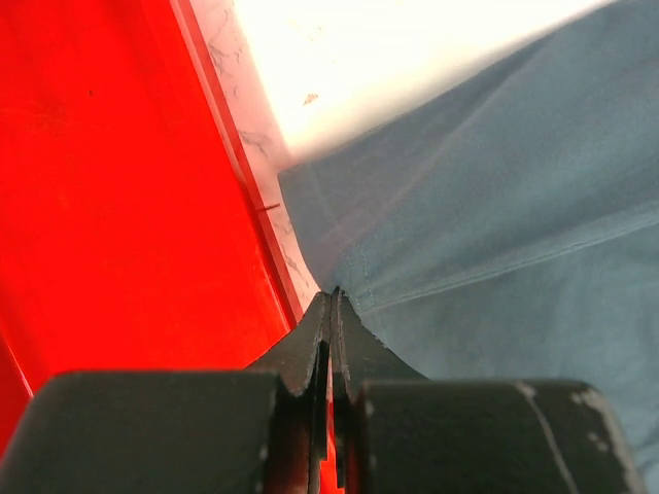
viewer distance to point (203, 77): 10 inches
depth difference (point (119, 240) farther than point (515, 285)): 2 inches
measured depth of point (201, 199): 11 inches
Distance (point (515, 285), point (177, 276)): 9 inches
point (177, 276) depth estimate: 12 inches
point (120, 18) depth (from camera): 10 inches
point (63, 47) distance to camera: 11 inches
